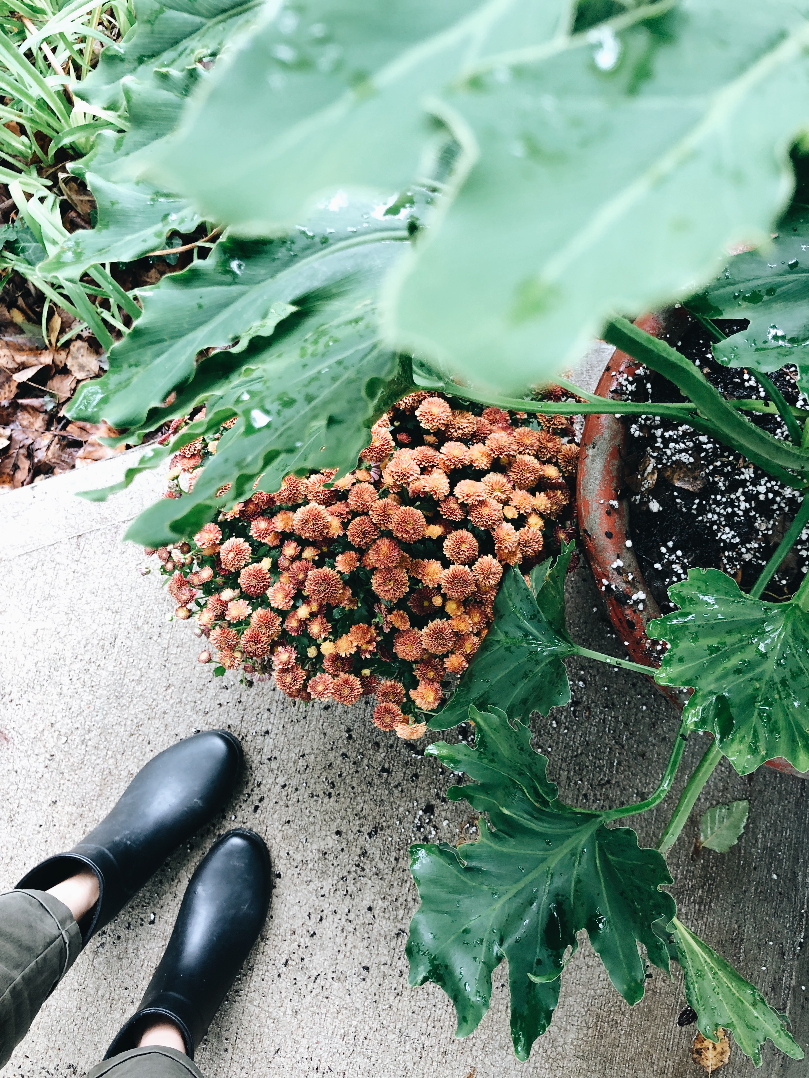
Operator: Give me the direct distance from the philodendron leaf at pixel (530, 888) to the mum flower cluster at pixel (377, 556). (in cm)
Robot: About 26 centimetres.
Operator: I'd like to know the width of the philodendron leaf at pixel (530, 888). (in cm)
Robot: About 22 centimetres.
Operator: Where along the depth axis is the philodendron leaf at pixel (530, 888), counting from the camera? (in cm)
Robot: About 60 centimetres.
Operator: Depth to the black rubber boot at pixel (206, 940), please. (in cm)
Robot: About 87 centimetres.
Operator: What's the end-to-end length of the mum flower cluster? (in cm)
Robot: About 34 centimetres.
